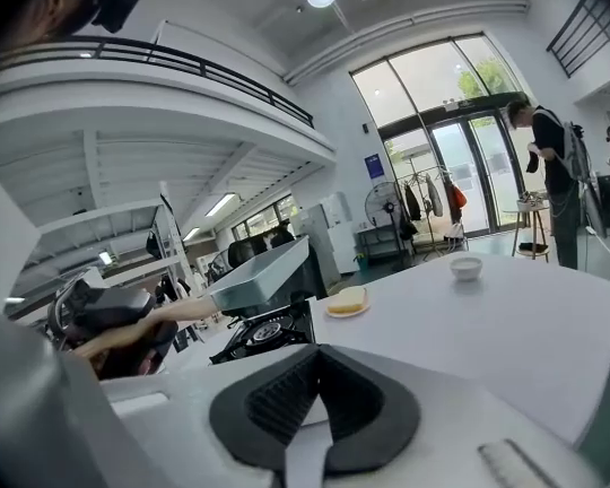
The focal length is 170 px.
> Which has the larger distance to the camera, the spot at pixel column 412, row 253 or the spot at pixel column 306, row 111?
spot at pixel column 306, row 111
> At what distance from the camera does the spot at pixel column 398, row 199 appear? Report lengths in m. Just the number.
2.69
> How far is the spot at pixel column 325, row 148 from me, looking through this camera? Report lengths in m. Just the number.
3.04
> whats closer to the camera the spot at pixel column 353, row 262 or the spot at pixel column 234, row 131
spot at pixel column 234, row 131
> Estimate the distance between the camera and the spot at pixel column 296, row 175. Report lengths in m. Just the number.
3.78
